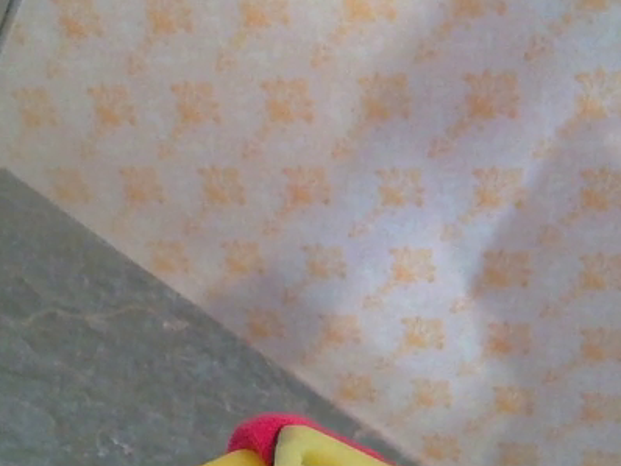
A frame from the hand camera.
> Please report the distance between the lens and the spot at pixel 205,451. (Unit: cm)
62.1 cm
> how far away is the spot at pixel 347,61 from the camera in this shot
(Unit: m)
0.569 m
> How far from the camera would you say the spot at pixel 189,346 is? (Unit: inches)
27.5 in
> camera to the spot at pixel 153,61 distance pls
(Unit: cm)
60.0 cm
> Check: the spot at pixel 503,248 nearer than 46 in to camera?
yes
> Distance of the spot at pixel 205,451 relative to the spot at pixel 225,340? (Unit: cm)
15.2 cm
